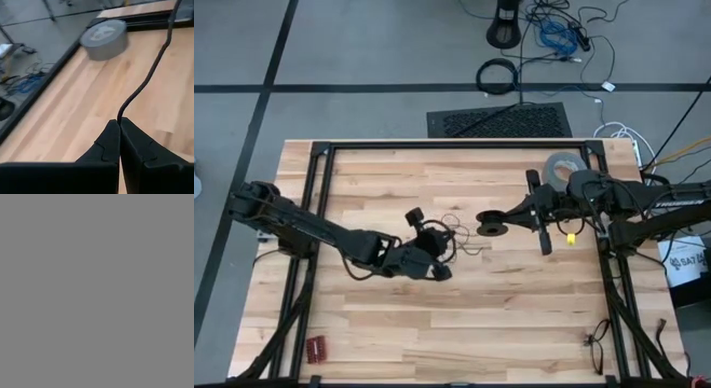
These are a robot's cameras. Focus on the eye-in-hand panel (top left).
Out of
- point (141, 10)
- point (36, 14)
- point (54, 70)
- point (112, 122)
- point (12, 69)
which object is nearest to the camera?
point (112, 122)

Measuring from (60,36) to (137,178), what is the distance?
2.78 metres

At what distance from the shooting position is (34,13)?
3.89 meters

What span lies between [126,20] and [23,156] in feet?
1.66

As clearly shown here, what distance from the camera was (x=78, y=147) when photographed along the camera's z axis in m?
0.34

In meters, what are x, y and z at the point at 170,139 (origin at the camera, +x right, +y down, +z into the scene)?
(0.120, 0.070, 0.290)

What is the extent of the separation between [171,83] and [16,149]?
363 mm

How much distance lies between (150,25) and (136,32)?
0.04 m

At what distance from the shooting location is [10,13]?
181.68 inches

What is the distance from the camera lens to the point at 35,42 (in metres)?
2.79

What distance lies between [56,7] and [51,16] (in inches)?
22.62

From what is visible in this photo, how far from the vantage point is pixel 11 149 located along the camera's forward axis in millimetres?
406

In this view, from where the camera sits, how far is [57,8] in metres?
3.52

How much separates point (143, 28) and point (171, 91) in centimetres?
26.5

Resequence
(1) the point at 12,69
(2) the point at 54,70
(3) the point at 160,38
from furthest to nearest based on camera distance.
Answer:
1. (1) the point at 12,69
2. (2) the point at 54,70
3. (3) the point at 160,38

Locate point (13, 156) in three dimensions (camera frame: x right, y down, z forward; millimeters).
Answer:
(-182, 130, 389)

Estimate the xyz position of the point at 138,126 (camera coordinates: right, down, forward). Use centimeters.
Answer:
(7.7, 5.4, 32.7)

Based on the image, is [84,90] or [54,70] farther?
[54,70]

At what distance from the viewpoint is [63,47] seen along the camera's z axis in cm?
232.8

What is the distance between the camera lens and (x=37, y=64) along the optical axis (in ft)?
7.48

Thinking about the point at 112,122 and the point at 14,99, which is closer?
the point at 112,122

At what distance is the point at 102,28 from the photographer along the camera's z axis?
0.54 metres
